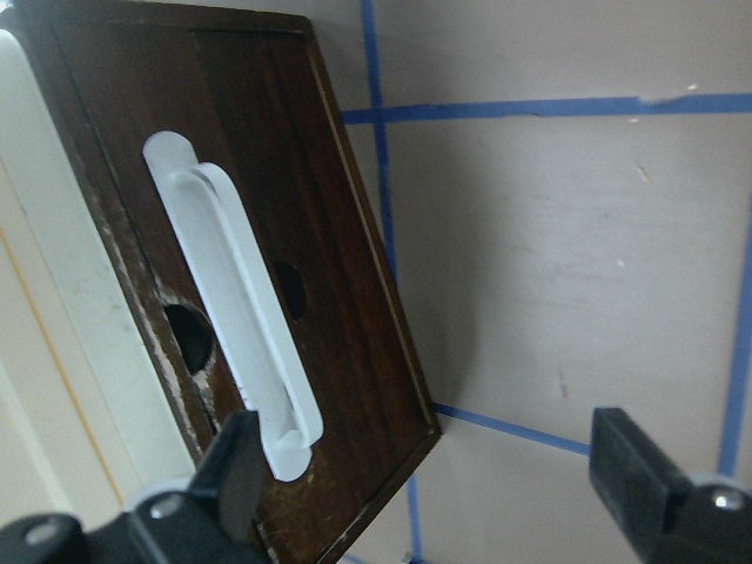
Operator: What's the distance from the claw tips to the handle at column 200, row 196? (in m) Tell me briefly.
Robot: approx 0.181m
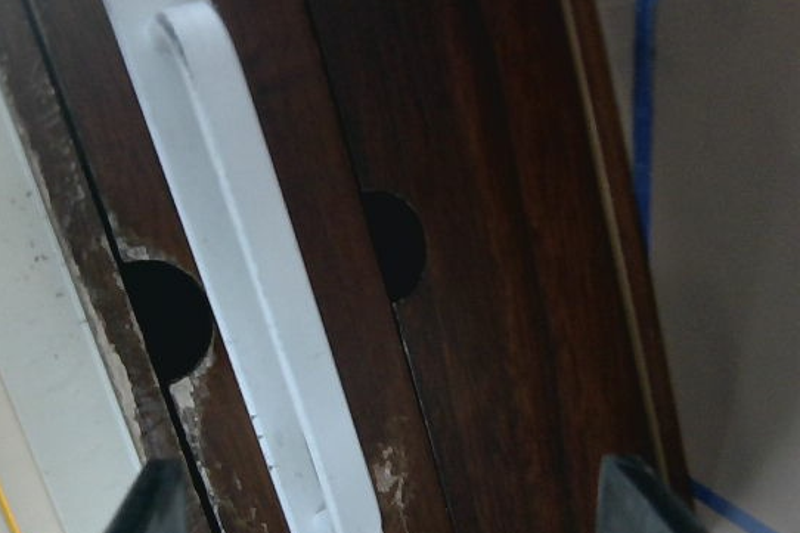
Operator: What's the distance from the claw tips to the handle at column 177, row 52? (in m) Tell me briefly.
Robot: approx 0.113m
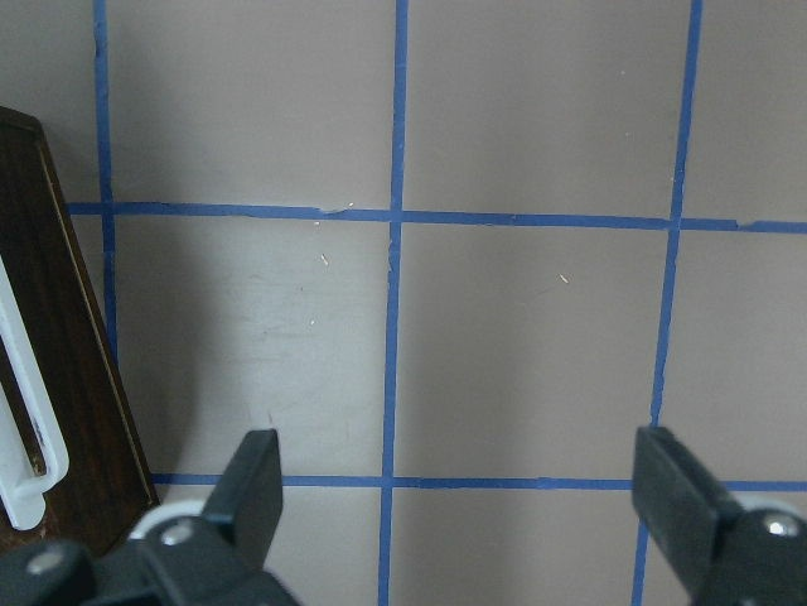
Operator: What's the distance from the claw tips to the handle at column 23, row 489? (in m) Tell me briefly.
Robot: approx 0.304m
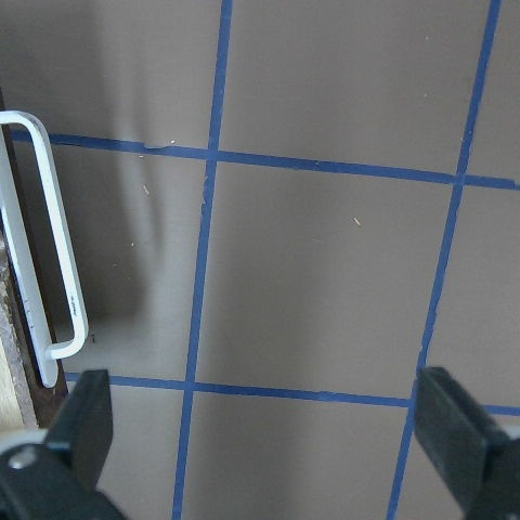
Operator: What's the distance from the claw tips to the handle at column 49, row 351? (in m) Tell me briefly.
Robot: approx 0.235m
